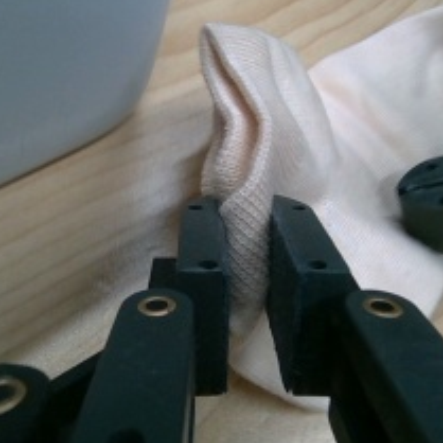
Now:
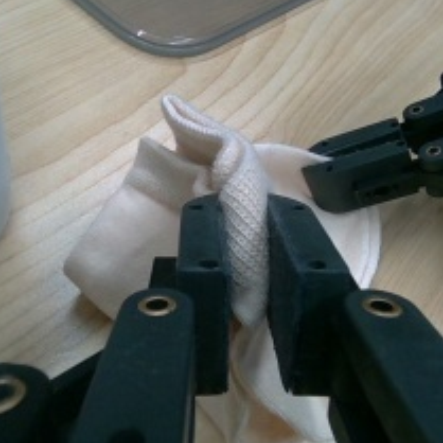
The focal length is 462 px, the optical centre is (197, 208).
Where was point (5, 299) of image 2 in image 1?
[135, 176]
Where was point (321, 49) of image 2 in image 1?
out of view
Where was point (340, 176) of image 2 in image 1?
moved
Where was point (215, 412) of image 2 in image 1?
hidden
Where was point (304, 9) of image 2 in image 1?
out of view
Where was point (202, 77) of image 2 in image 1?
out of view
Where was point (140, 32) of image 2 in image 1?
out of view
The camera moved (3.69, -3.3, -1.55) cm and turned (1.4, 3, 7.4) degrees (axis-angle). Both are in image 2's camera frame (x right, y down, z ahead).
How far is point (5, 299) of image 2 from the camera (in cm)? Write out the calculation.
Match in image 1: (135, 176)
Lens distortion: small
With the camera's turn undone = (135, 176) rotated by (-1.4, -3, -7.4) degrees = (107, 197)
Shift in x = 107 - 5 = 102 px
Pixels from centre = 107 - 197 = -90 px
Depth = (focal length * move right - pixels from centre * move ahead) / shift = (462 * 3.69 - (-90) * (-1.55)) / 102 = (1704.78 - 139.5) / 102 = 1565.28 / 102 = 15.3 cm
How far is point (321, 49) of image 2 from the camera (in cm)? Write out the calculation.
Match in image 1: out of view, so can't triangulate
Estimated depth ≈ 26.5 cm
